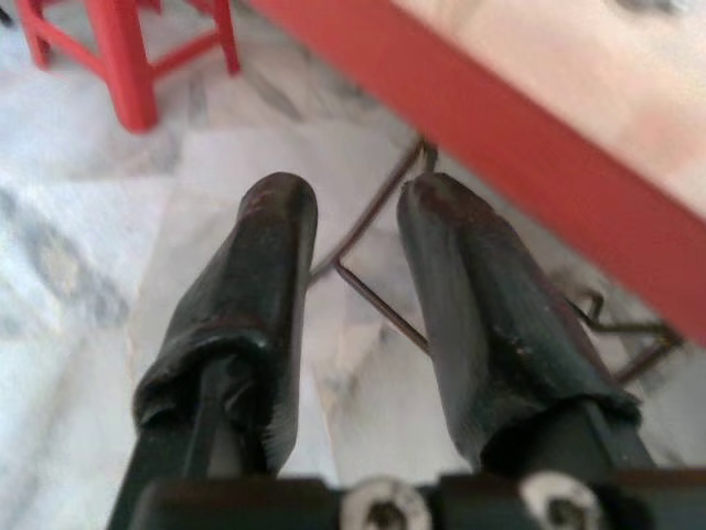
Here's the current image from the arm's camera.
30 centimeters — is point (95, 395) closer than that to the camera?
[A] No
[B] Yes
[A] No

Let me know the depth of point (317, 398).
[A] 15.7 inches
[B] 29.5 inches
[B] 29.5 inches

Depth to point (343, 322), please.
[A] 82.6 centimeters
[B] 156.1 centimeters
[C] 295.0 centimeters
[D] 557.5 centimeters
[A] 82.6 centimeters

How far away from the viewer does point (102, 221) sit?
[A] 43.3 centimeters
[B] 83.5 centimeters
[B] 83.5 centimeters

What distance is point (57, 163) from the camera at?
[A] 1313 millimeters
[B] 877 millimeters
[B] 877 millimeters

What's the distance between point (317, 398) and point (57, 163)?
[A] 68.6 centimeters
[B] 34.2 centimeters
[A] 68.6 centimeters

